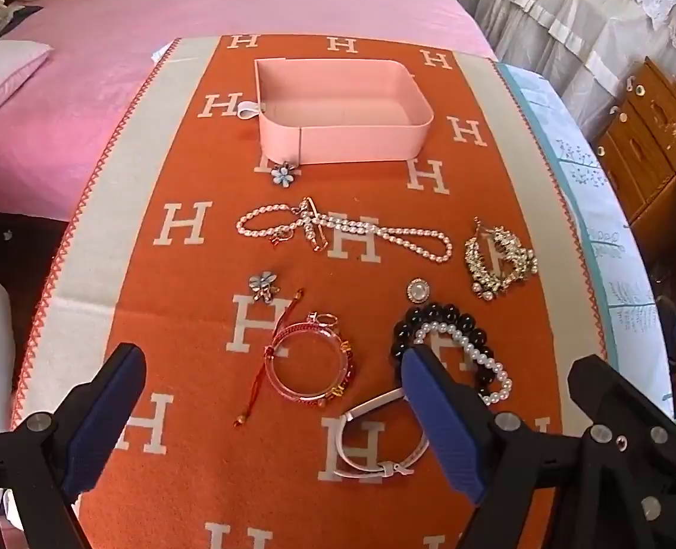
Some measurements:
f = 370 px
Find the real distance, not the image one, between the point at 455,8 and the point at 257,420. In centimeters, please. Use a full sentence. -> The distance of the point at 455,8 from the point at 257,420 is about 128.8cm.
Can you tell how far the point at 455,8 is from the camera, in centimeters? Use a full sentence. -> The distance from the camera to the point at 455,8 is 94.4cm.
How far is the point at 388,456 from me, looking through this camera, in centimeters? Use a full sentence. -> The range from the camera to the point at 388,456 is 23.4cm.
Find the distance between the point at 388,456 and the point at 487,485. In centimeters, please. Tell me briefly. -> Straight-line distance, the point at 388,456 to the point at 487,485: 19.0cm.
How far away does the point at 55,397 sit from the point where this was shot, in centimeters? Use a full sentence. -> The range from the camera to the point at 55,397 is 21.0cm.
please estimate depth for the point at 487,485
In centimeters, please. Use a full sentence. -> Along the camera's viewing axis, the point at 487,485 is 6.3cm out.
